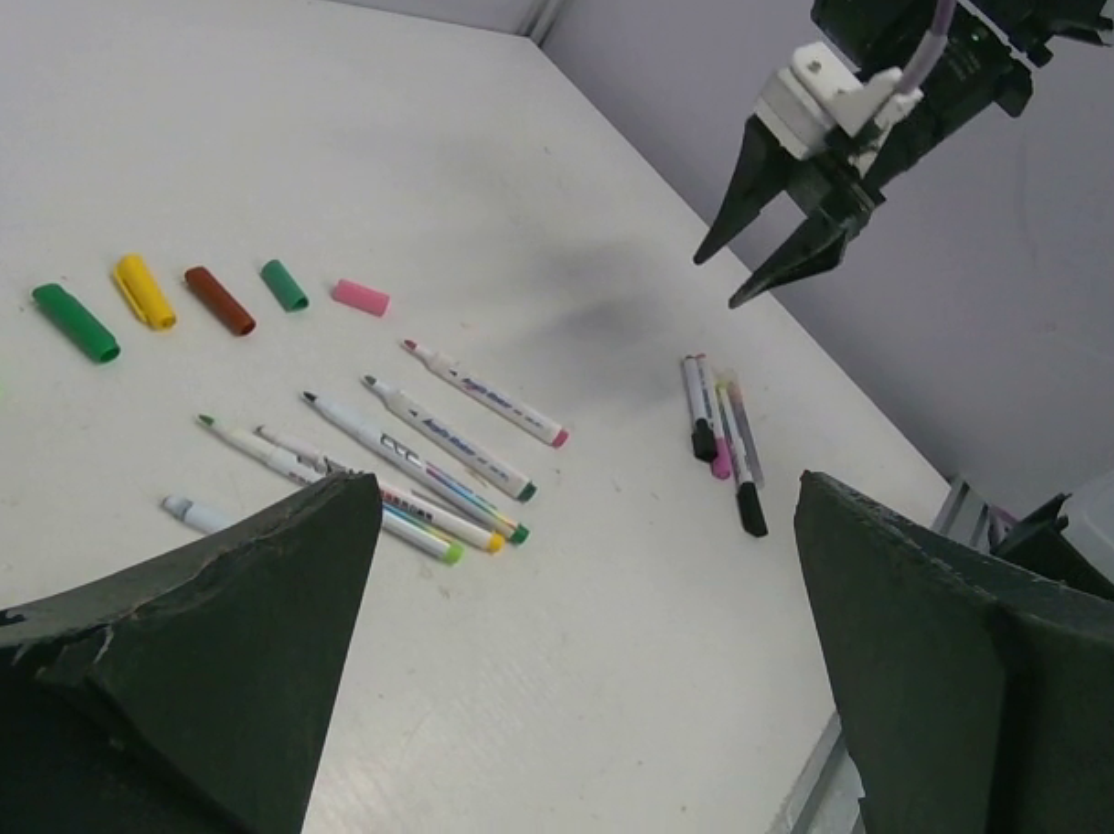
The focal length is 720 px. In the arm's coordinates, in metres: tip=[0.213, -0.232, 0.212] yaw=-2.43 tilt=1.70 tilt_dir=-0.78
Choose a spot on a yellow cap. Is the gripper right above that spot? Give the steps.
Yellow cap: at (139, 289)
Spot straight below the gripper: (309, 784)
Offset right in the picture ≈ -0.146 m
Offset up in the picture ≈ 0.187 m
Picture right, in the arm's axes = (cos(yaw), sin(yaw)) = (cos(-2.43), sin(-2.43)) = (-0.757, -0.653)
Picture up, in the arm's axes = (-sin(yaw), cos(yaw)) = (0.653, -0.757)
Move = offset right × picture right + offset up × picture up = -0.146 × (-0.757, -0.653) + 0.187 × (0.653, -0.757) = (0.233, -0.046) m
Target = tip + move = (0.213, -0.232) + (0.233, -0.046) = (0.446, -0.278) m
Length of the move = √(0.233² + (-0.046)²) = 0.237 m
Lined up (within 0.02 m)? 0.237 ≥ 0.02, so no
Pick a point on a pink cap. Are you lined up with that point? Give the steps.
Pink cap: at (355, 295)
Spot straight below the gripper: (309, 784)
Offset right in the picture ≈ -0.056 m (as if seen from straight overhead; perspective puts the point's pixel right of the landing spot)
Offset up in the picture ≈ 0.253 m
Picture right, in the arm's axes = (cos(yaw), sin(yaw)) = (cos(-2.43), sin(-2.43)) = (-0.757, -0.653)
Picture up, in the arm's axes = (-sin(yaw), cos(yaw)) = (0.653, -0.757)
Move = offset right × picture right + offset up × picture up = -0.056 × (-0.757, -0.653) + 0.253 × (0.653, -0.757) = (0.208, -0.155) m
Target = tip + move = (0.213, -0.232) + (0.208, -0.155) = (0.421, -0.387) m
Length of the move = √(0.208² + (-0.155)²) = 0.259 m
Lined up (within 0.02 m)? 0.259 ≥ 0.02, so no
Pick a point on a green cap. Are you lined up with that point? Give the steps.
Green cap: at (59, 304)
Spot straight below the gripper: (309, 784)
Offset right in the picture ≈ -0.168 m
Offset up in the picture ≈ 0.159 m
Picture right, in the arm's axes = (cos(yaw), sin(yaw)) = (cos(-2.43), sin(-2.43)) = (-0.757, -0.653)
Picture up, in the arm's axes = (-sin(yaw), cos(yaw)) = (0.653, -0.757)
Move = offset right × picture right + offset up × picture up = -0.168 × (-0.757, -0.653) + 0.159 × (0.653, -0.757) = (0.231, -0.011) m
Target = tip + move = (0.213, -0.232) + (0.231, -0.011) = (0.444, -0.243) m
Length of the move = √(0.231² + (-0.011)²) = 0.231 m
Lined up (within 0.02 m)? 0.231 ≥ 0.02, so no
